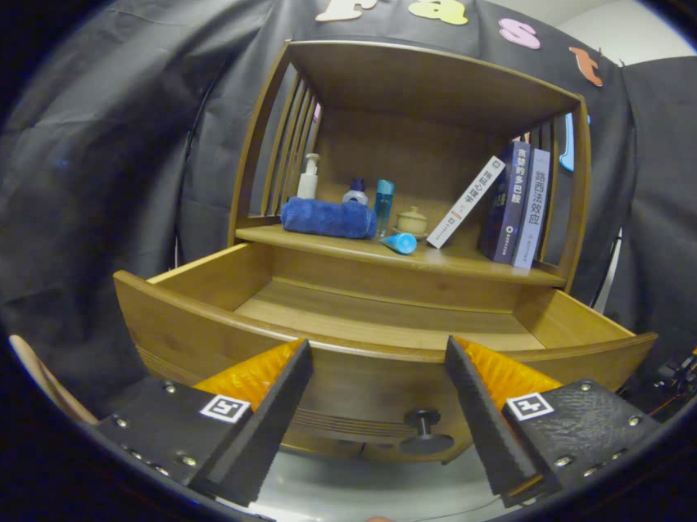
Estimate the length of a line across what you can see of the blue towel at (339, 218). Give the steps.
Real size: about 16.4 cm
Endpoints: (281, 213), (375, 221)
Apparent size = sqrt((375 - 281)^2 + (221 - 213)^2) = 94 px
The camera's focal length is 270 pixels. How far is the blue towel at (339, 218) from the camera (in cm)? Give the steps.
Depth = focal length * real size / apparent size = 270 * 16.4 / 94 = 47.1 cm
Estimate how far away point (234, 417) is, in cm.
5.6
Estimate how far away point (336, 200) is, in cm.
68.1
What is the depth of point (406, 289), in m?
0.459
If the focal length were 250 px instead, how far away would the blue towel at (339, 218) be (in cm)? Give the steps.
Depth = focal length * real size / apparent size = 250 * 16.4 / 94 = 43.6 cm
